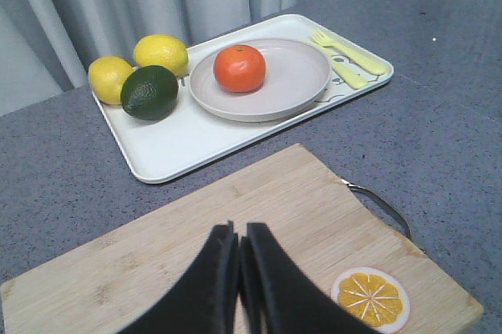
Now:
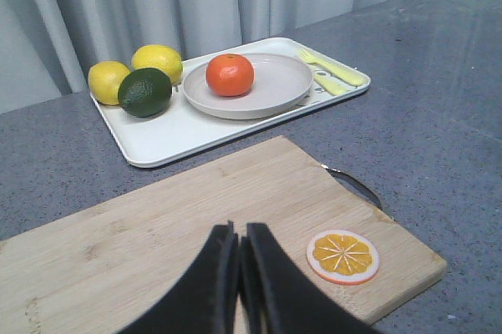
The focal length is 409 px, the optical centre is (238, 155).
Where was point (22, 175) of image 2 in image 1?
[26, 193]
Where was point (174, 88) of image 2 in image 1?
[181, 82]
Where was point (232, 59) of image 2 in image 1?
[241, 53]
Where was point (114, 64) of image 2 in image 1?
[114, 61]
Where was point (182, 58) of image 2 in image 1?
[187, 44]
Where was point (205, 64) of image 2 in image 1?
[213, 55]
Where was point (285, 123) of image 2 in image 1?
[301, 123]
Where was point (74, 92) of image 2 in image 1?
[76, 87]
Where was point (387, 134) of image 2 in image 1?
[413, 136]
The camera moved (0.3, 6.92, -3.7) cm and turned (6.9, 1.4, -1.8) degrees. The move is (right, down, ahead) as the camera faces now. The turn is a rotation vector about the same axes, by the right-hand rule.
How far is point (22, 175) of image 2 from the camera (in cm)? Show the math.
Match in image 1: (26, 193)
Lens distortion: small
With the camera's turn undone = (26, 193) rotated by (-6.9, -1.4, 1.8) degrees = (7, 237)
Disparity in y = 237 − 175 = 62 px
Pixels from centre = 237 − 155 = 82 px
Depth = (focal length × move down − pixels from centre × move ahead) ÷ disparity = (409 × 6.92 − 82 × (-3.7)) ÷ 62 = (2830.28 − (-303.4)) ÷ 62 = 3133.68 ÷ 62 = 50.5 cm
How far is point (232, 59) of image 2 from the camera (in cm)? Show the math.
Match in image 1: (241, 53)
Lens distortion: small
With the camera's turn undone = (241, 53) rotated by (-6.9, -1.4, 1.8) degrees = (233, 104)
Disparity in y = 104 − 59 = 45 px
Pixels from centre = 104 − 155 = -51 px
Depth = (focal length × move down − pixels from centre × move ahead) ÷ disparity = (409 × 6.92 − (-51) × (-3.7)) ÷ 45 = (2830.28 − 188.7) ÷ 45 = 2641.58 ÷ 45 = 58.7 cm
